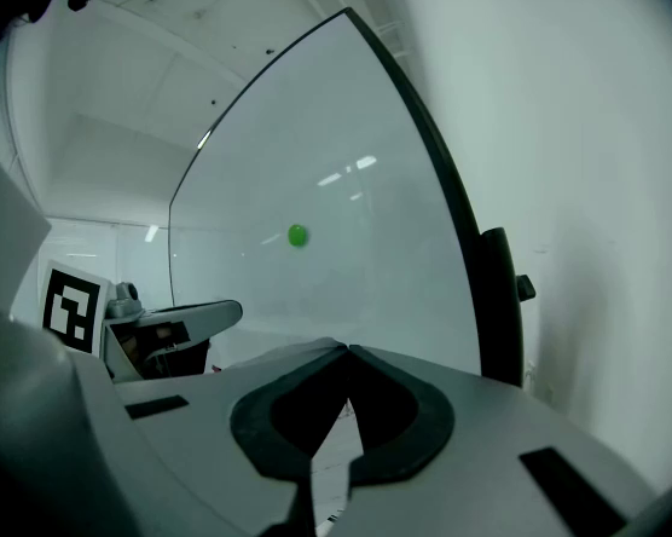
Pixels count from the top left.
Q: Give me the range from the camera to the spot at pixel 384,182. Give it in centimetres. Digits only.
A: 17.9
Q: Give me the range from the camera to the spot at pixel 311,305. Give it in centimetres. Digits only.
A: 23.9
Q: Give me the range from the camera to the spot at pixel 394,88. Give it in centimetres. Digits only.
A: 16.1
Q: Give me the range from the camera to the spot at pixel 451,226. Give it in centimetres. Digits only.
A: 14.6
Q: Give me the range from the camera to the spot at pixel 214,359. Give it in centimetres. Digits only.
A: 49.0
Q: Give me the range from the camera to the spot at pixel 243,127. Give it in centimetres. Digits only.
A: 35.5
